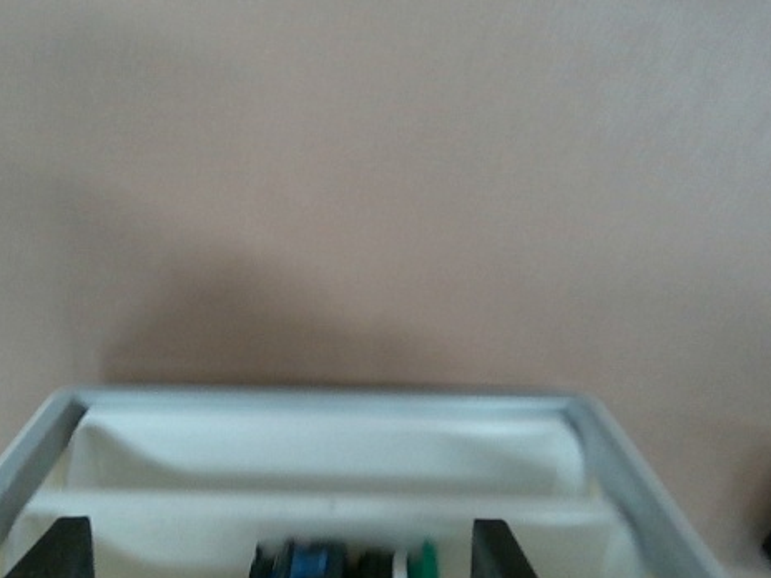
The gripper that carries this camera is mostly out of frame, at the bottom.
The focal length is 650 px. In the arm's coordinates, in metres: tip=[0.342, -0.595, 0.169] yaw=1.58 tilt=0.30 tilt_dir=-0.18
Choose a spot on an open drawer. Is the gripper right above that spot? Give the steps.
Open drawer: pixel (318, 474)
Spot straight below the gripper: (322, 305)
Error right in the image ≈ -0.003 m
Error up in the image ≈ -0.086 m
Image right, in the arm's axes = (cos(yaw), sin(yaw)) = (cos(1.58), sin(1.58)) = (-0.009, 1.000)
Image up, in the arm's axes = (-sin(yaw), cos(yaw)) = (-1.000, -0.009)
Move = error right · image right + error up · image up = -0.003 · (-0.009, 1.000) + (-0.086) · (-1.000, -0.009) = (0.086, -0.002) m
Target = tip + move = (0.342, -0.595) + (0.086, -0.002) = (0.428, -0.597) m
Length of the move = √(0.086² + (-0.002)²) = 0.086 m
Lined up (within 0.02 m)? 0.086 ≥ 0.02, so no
